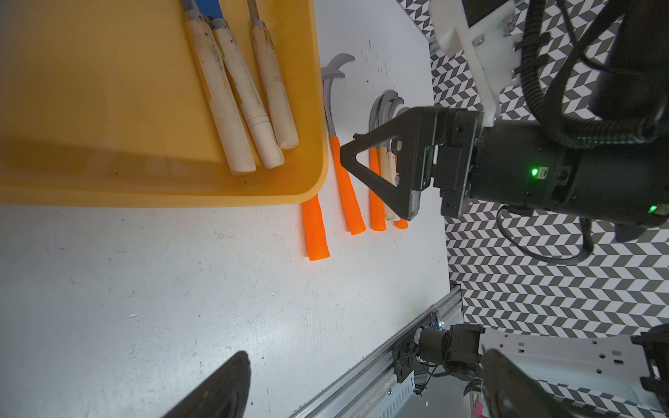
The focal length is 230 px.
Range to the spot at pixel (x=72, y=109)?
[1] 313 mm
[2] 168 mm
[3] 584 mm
2
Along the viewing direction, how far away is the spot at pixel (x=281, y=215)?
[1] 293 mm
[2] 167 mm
1
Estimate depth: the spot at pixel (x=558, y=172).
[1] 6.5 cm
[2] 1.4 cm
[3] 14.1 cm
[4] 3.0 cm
3
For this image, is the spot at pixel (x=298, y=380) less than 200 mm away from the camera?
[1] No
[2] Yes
1
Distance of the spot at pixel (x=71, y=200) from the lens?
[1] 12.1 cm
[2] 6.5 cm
1
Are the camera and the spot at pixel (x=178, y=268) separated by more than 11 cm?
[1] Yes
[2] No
1
